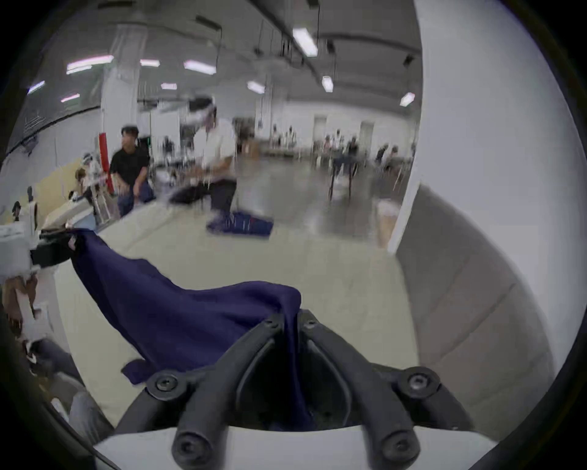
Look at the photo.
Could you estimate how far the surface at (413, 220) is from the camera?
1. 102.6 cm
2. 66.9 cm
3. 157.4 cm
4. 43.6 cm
2
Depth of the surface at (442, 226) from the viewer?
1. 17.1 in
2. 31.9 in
1
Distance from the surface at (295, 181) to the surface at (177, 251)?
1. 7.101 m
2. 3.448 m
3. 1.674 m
2
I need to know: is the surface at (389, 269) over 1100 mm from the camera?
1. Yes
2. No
2
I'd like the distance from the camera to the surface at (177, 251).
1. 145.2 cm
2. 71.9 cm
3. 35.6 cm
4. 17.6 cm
2
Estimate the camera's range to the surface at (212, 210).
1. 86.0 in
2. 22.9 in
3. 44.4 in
3
